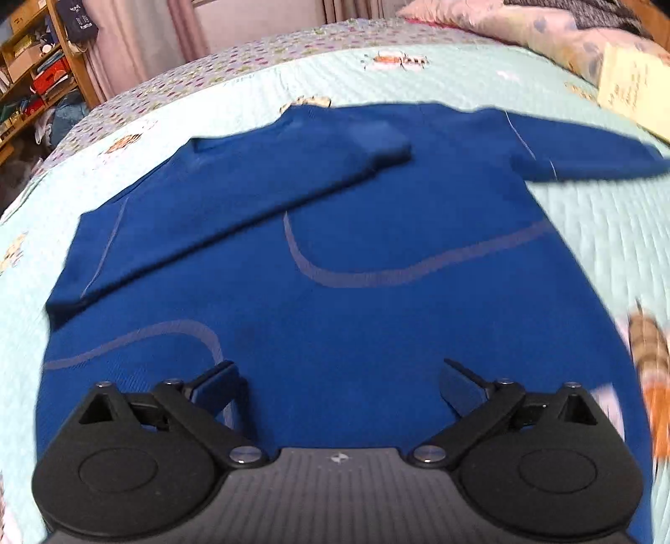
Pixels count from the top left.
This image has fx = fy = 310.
(1) Depth reading at the blue knitted cloth sweater at (335, 234) in meters?
Solution: 0.205 metres.
(2) How far is the blue knitted cloth sweater at (335, 234) from the pale green quilted cotton bedspread at (595, 234) in meters?
Solution: 0.207 metres.
(3) Now find how far the spot at (453, 489) is from the spot at (550, 186). Report lengths in meters.
Solution: 0.271 metres.
(4) Determine whether the spot at (307, 88) or the spot at (426, 190) is closer to the camera.
Solution: The spot at (426, 190).
